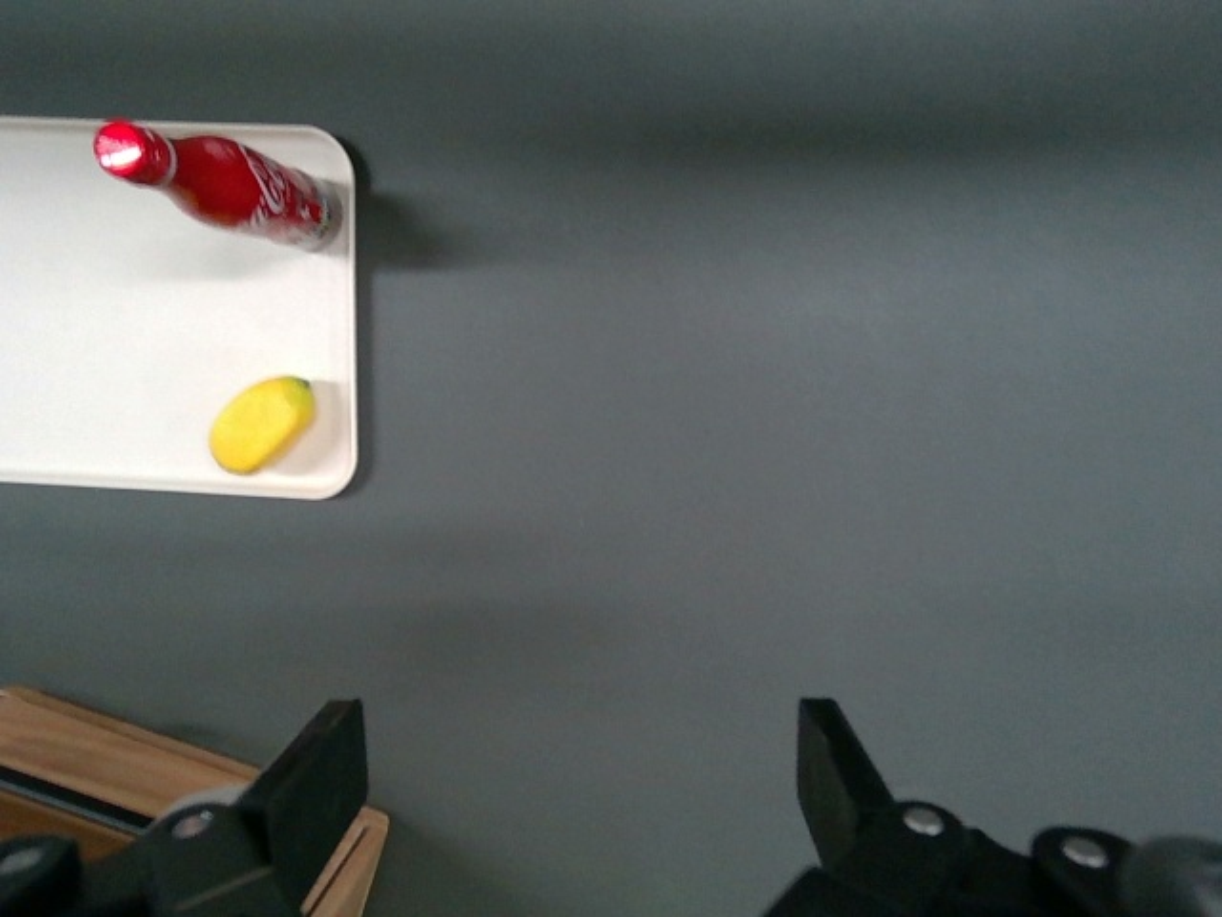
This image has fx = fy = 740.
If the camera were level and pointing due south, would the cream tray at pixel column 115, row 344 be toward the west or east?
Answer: east
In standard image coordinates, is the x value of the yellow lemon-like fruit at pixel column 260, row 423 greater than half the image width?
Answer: no
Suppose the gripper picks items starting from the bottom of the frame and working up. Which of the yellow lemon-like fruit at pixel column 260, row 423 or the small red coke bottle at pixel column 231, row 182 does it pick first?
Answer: the yellow lemon-like fruit
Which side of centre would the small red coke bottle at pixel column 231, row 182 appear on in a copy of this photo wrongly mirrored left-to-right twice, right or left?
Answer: left
